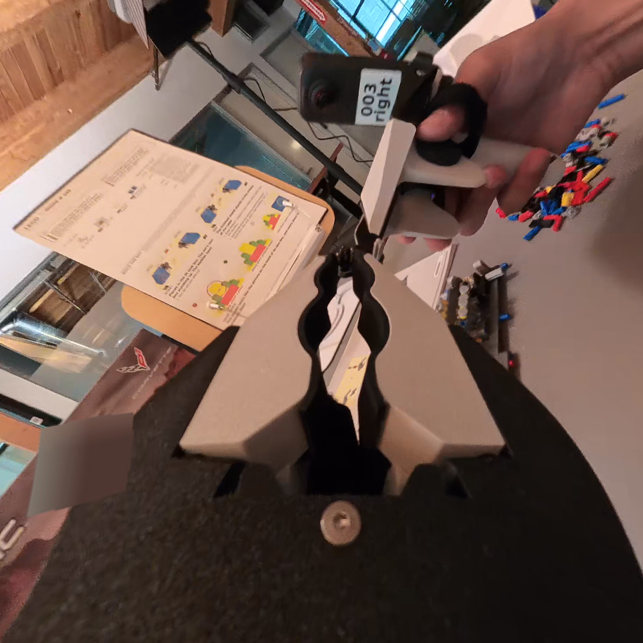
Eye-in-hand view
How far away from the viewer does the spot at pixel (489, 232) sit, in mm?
355 mm

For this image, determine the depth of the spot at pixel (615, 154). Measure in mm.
253 mm

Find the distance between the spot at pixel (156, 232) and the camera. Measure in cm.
56.5 cm

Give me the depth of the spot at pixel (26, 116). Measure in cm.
329.4 cm

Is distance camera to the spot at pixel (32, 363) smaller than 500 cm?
Yes

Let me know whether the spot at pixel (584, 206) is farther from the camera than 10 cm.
Yes

